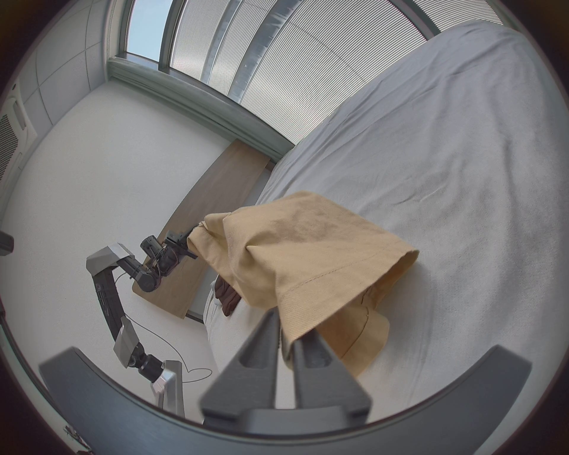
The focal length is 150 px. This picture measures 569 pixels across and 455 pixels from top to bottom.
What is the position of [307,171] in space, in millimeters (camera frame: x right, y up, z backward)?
(92, 215, -570)

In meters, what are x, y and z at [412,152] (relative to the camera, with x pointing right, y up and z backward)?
(0.213, 0.123, -0.190)

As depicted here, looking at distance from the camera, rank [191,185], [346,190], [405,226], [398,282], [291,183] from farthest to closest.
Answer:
[191,185] → [291,183] → [346,190] → [405,226] → [398,282]

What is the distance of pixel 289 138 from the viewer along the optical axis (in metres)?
1.290

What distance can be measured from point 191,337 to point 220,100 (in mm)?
1787

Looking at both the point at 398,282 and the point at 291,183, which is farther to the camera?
the point at 291,183

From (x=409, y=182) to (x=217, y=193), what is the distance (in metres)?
1.175

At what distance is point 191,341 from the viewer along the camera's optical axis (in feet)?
2.428

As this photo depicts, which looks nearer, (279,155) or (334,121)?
(334,121)

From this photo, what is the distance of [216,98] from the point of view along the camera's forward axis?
991mm

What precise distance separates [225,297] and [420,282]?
0.588 m

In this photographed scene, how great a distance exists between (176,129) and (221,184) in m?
0.772

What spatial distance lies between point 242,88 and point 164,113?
83.1 centimetres

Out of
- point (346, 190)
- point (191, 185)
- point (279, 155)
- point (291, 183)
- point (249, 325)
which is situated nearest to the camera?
point (346, 190)

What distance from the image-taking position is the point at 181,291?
0.820m

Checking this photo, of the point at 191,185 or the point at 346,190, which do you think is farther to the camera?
the point at 191,185

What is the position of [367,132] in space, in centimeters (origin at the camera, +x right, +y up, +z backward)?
(22.8, 25.9, -34.5)

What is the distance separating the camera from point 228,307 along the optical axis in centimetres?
47.0

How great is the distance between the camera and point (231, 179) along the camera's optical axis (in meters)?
1.198

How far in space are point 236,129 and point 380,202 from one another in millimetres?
1419

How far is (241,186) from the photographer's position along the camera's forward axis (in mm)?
1224

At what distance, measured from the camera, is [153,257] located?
1.259 feet

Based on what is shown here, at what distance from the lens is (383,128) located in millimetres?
291
